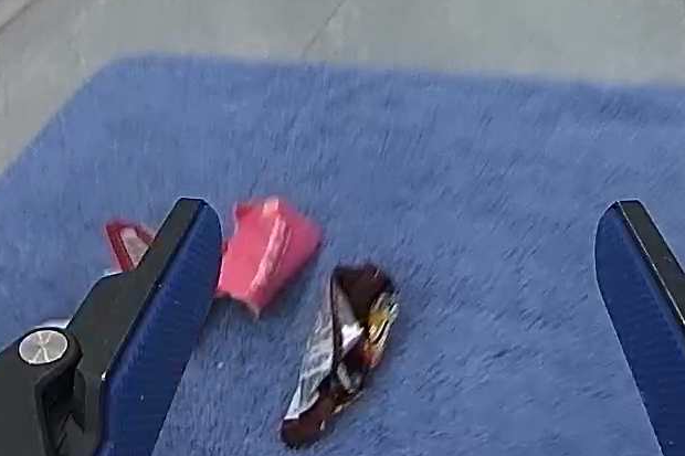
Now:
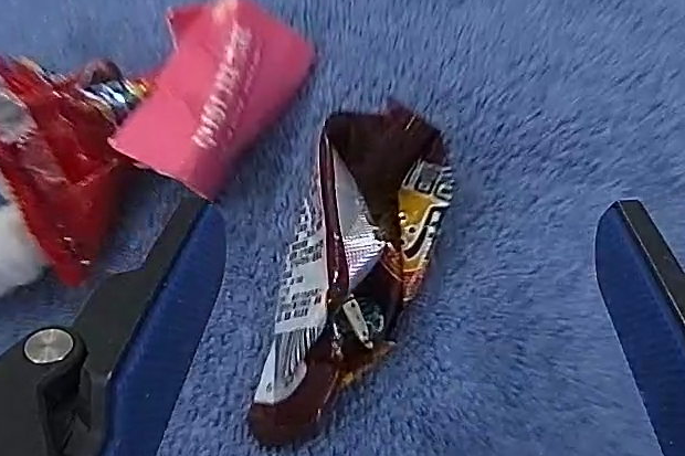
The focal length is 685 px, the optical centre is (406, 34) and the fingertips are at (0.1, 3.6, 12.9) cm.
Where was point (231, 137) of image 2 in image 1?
[274, 280]
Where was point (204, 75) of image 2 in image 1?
[259, 244]
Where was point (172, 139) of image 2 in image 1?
[241, 281]
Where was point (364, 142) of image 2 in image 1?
[351, 282]
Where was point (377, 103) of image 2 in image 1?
[359, 264]
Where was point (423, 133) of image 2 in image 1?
[383, 279]
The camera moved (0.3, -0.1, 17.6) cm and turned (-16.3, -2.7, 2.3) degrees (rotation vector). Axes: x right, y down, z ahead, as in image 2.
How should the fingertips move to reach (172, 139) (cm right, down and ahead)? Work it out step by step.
Match in image 1: (241, 281)
Lens distortion: noticeable, but triangulation still works here
Corrected for the turn = (241, 281) rotated by (16.3, 2.7, -2.3) degrees = (289, 80)
Parallax in x = 289 - 172 = 117 px
Pixels from centre = 289 - 406 = -117 px
Depth = (focal length × move right - pixels from centre × move ahead) / parallax = (685 × 0.3 - (-117) × 17.6) / 117 = (205.5 - (-2059.2)) / 117 = 2264.7 / 117 = 19.4 cm
Right of the camera ≈ -7.0 cm
Down from the camera ≈ 3.1 cm
From the fingertips = (right, down, depth) - fingertips = (-7.0, 3.1, 19.4) - (0.1, 3.6, 12.9) = (-7.1, -0.5, 6.5) cm
Is that point where the fingertips would close? no
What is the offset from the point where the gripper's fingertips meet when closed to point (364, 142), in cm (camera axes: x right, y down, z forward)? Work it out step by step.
Match in image 1: (351, 282)
Lens distortion: too large to triangulate
Depth ≈ 18.1 cm
Right of the camera = (x - centre x) × depth / focal length = (364 - 406) × 18.1 / 685 = -1.1 cm
Down from the camera = (y - centre y) × depth / focal length = (142 - 34) × 18.1 / 685 = 2.9 cm
From the fingertips = (right, down, depth) - fingertips = (-1.1, 2.9, 18.1) - (0.1, 3.6, 12.9) = (-1.2, -0.7, 5.2) cm
Is that point where the fingertips would close? no
